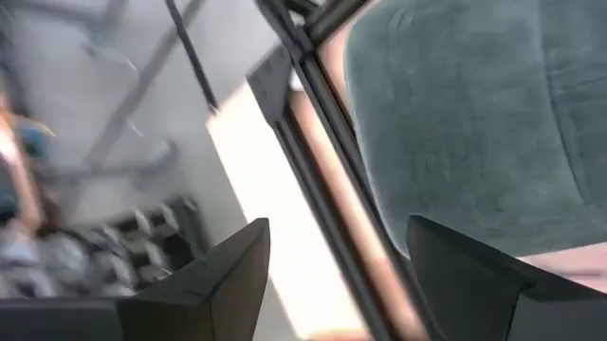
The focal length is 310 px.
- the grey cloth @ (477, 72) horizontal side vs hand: right
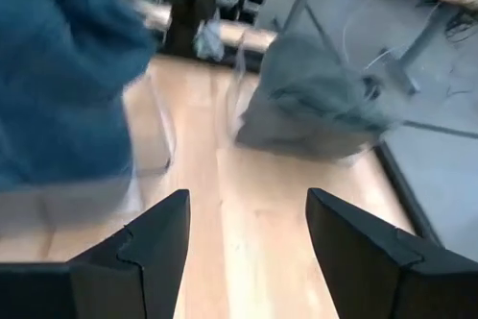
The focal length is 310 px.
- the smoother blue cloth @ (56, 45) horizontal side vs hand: left
